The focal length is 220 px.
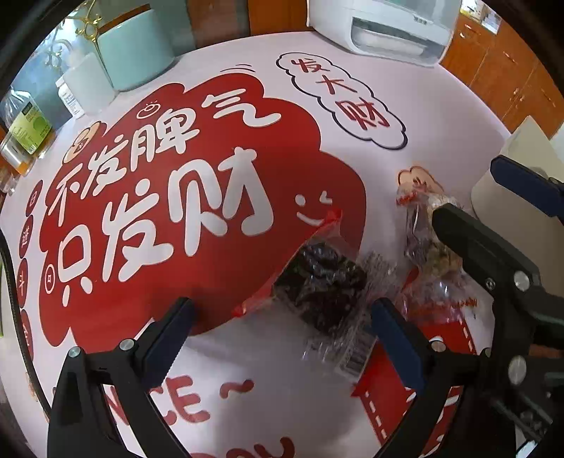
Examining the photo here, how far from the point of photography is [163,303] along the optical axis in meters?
0.11

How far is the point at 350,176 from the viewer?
0.456 ft

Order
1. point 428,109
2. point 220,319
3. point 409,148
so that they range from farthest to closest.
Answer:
point 428,109
point 409,148
point 220,319

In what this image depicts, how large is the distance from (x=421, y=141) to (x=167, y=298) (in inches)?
9.44

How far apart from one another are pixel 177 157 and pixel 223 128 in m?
0.04

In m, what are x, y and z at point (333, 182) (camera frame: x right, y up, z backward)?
(0.035, 0.037, -0.137)

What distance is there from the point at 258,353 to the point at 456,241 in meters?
0.10

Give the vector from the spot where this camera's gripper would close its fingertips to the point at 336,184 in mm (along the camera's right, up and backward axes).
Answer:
(37, 71, -6)

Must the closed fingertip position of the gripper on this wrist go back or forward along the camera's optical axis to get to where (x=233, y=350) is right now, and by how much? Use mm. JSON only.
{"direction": "back", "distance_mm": 29}

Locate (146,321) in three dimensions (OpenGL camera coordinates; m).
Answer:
(-0.080, -0.049, -0.105)

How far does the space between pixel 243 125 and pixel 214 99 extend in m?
0.06

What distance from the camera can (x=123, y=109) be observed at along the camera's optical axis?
18.8 centimetres

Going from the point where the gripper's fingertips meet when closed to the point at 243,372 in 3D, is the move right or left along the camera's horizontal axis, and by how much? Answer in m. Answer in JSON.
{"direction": "left", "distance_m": 0.019}

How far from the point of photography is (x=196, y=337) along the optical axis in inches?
4.06

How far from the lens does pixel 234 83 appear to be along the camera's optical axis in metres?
0.19

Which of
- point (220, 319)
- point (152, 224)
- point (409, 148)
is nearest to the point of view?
point (220, 319)

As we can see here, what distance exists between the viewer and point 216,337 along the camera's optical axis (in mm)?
104

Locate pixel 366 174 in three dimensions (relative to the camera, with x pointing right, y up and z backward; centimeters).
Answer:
(6.1, 4.5, -14.0)

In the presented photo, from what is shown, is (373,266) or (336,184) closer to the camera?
(373,266)

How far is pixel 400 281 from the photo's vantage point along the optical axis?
112mm

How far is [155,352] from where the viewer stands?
66 mm

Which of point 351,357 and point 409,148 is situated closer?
point 351,357

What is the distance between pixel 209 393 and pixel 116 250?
4.42 inches

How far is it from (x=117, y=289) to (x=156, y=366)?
0.08m

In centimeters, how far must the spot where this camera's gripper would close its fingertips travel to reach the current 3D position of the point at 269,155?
9.6

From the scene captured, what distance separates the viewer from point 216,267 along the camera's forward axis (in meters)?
0.12

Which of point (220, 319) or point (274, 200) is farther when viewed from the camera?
point (274, 200)
